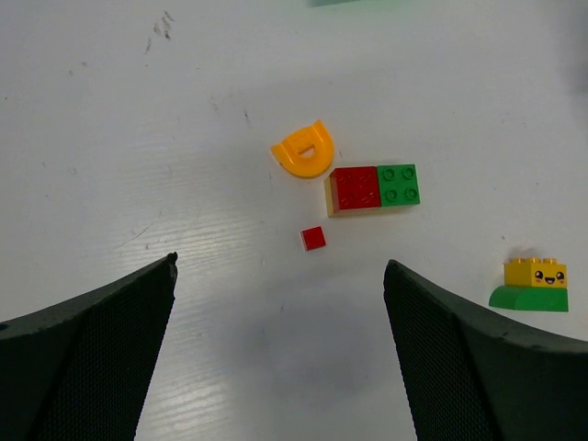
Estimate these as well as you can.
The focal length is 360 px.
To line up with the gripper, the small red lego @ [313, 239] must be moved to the left in this image.
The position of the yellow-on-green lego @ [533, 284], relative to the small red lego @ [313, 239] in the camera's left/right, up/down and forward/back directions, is 17.6 cm right, 3.6 cm down and 0.5 cm back.
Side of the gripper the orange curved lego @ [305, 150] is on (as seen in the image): right
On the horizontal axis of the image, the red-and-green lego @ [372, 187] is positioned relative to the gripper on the right.
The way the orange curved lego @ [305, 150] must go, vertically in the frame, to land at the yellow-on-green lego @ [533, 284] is down.
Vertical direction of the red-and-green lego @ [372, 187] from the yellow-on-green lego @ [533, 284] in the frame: up
